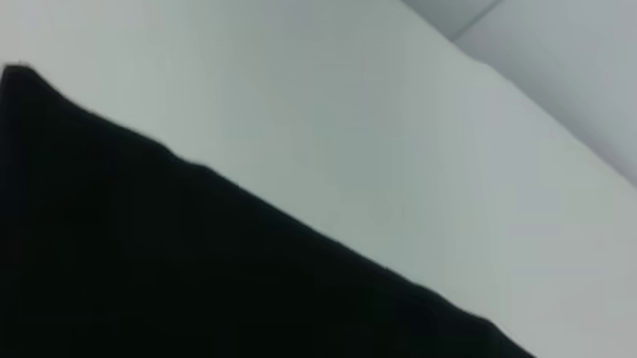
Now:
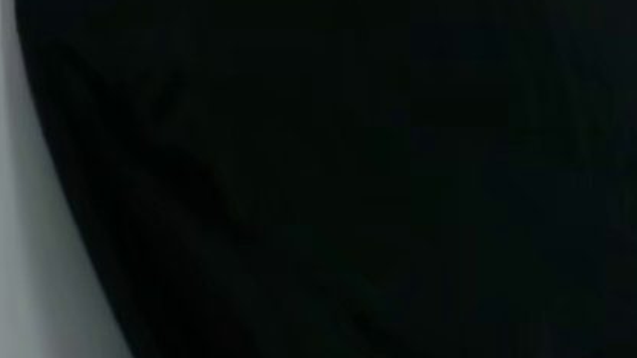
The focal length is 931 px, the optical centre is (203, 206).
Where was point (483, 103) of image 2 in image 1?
out of view
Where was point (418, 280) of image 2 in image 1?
out of view
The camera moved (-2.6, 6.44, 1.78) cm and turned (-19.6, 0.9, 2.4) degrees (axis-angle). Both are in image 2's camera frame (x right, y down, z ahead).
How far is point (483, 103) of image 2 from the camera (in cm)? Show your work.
Match in image 1: out of view, so can't triangulate
Depth by eye ≈ 41.1 cm
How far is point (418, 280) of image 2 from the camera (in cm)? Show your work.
Match in image 1: out of view, so can't triangulate
Depth by eye ≈ 32.9 cm
